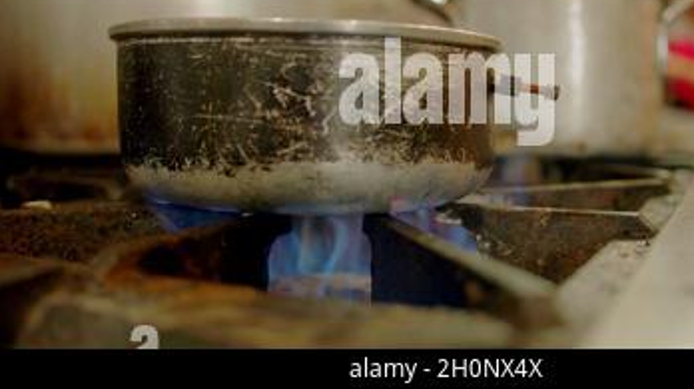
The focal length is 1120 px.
In the real scene, the metal saucepan @ x=286, y=118 and the saucepan rim @ x=302, y=28 are separated by 2.2 in, point to point.
The object referred to as the saucepan rim @ x=302, y=28 is roughly 9.6 in long.
From the lens, the saucepan rim @ x=302, y=28 is about 26.8 in away.
